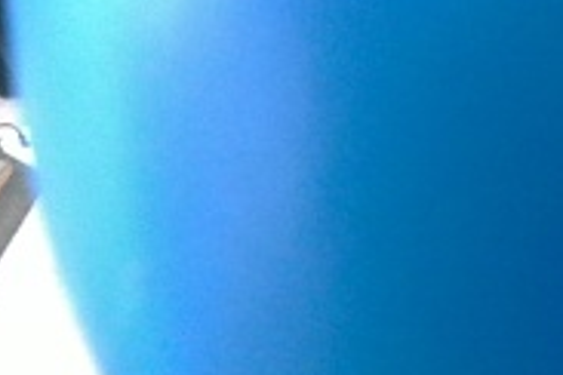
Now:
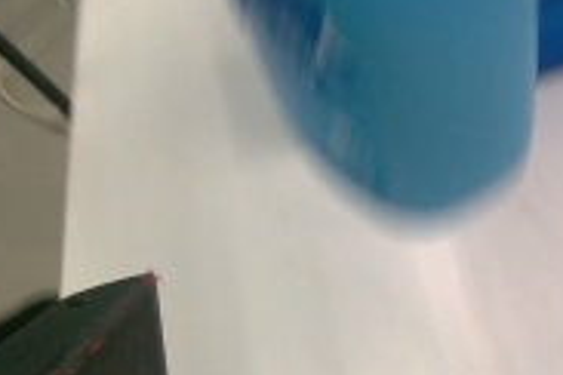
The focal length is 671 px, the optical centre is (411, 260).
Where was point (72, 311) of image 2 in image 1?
on the gripper
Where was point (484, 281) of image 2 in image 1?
out of view
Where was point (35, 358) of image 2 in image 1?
on the gripper
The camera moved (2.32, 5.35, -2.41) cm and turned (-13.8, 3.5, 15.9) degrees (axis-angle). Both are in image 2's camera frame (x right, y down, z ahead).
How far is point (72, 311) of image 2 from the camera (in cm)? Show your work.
Same point in image 1: it moves with the camera, so can't triangulate
Depth: about 8.2 cm
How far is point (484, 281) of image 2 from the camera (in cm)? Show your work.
Same point in image 1: out of view, so can't triangulate
Depth: about 29.9 cm
